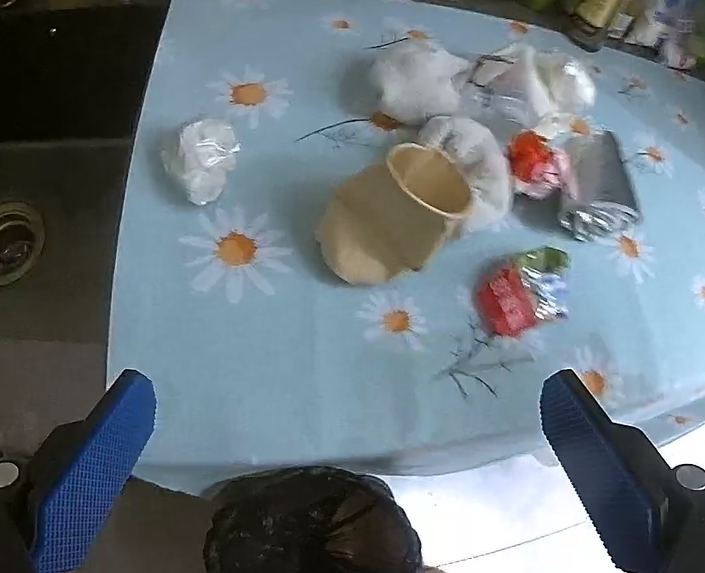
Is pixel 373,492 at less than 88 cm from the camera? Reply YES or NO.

YES.

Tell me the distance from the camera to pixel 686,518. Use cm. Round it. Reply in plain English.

By my estimate, pixel 686,518 is 6 cm from the camera.

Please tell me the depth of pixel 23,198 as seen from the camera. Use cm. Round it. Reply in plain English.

The z-distance from the camera to pixel 23,198 is 46 cm.

